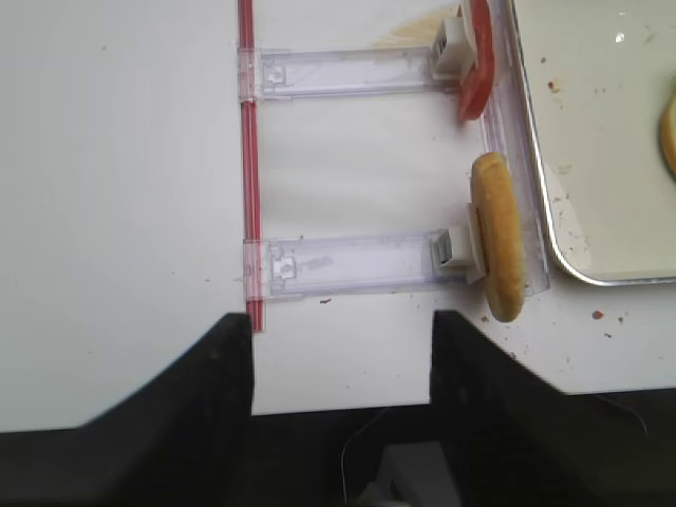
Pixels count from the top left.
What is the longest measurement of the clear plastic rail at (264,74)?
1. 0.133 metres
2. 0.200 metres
1. 0.133 metres
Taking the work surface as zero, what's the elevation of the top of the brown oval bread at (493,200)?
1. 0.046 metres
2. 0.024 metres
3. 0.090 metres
3. 0.090 metres
